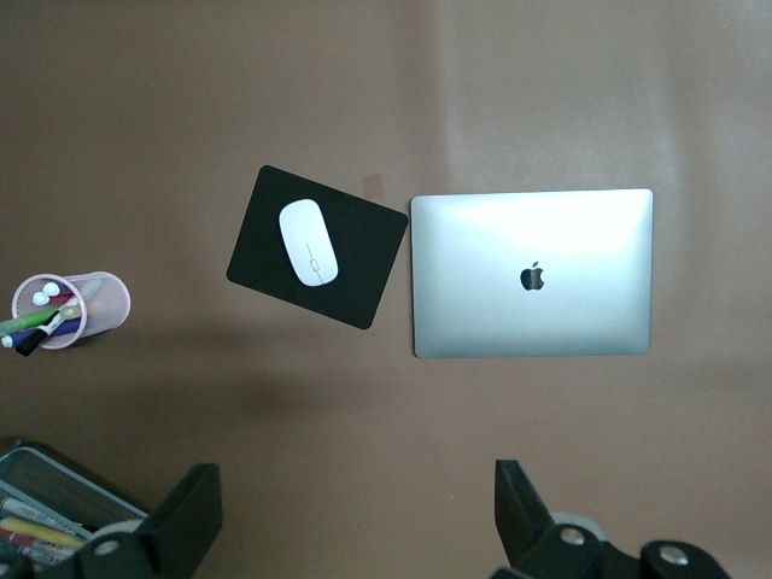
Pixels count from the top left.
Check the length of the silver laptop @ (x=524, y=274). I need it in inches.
11.9 inches.
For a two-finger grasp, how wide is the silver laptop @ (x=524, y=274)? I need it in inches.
8.2 inches.
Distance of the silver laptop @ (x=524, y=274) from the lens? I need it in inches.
23.6 inches.
